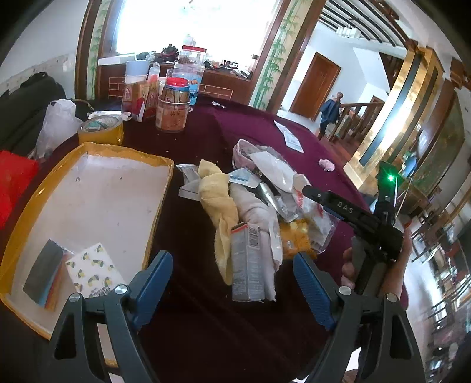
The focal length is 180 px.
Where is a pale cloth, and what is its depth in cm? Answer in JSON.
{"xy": [254, 211], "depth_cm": 25.6}
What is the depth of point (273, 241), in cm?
22.7
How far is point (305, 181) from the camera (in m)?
0.300
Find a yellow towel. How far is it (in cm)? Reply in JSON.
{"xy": [220, 206], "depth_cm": 24.2}
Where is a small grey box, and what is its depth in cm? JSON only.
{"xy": [247, 280], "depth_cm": 18.0}
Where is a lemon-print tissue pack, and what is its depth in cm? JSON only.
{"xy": [94, 274], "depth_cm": 13.1}
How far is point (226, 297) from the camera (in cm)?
19.3
